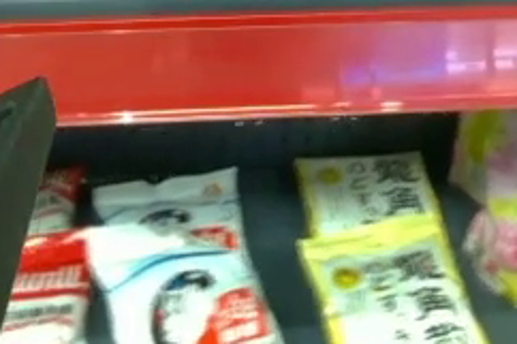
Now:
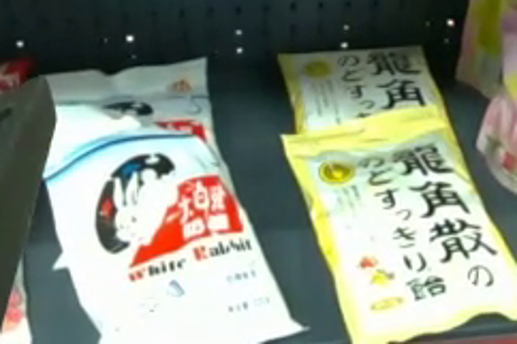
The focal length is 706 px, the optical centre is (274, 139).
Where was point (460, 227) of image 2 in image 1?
[449, 329]
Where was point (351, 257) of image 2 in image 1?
out of view
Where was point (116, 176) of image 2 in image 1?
[165, 289]
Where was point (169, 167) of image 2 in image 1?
[210, 281]
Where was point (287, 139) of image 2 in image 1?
[304, 244]
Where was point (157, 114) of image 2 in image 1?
[194, 221]
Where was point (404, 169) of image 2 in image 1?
[402, 276]
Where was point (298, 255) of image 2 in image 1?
out of view
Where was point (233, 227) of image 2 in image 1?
[262, 332]
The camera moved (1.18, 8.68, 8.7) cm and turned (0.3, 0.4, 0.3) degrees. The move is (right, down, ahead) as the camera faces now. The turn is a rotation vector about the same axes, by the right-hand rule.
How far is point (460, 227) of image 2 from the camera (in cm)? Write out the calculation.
Match in image 1: (449, 329)
Lens distortion: small
With the camera's turn undone = (449, 329) rotated by (-0.3, -0.4, -0.3) degrees = (445, 332)
Disparity in y = 332 - 227 = 105 px
Pixels from centre = 332 - 139 = 193 px
Depth = (focal length * move down - pixels from centre * move ahead) / disparity = (706 * 8.68 - 193 * 8.7) / 105 = (6128.08 - 1679.1) / 105 = 4448.98 / 105 = 42.4 cm
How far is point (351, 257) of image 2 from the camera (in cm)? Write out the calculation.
Match in image 1: out of view, so can't triangulate
Depth by eye ≈ 41.2 cm
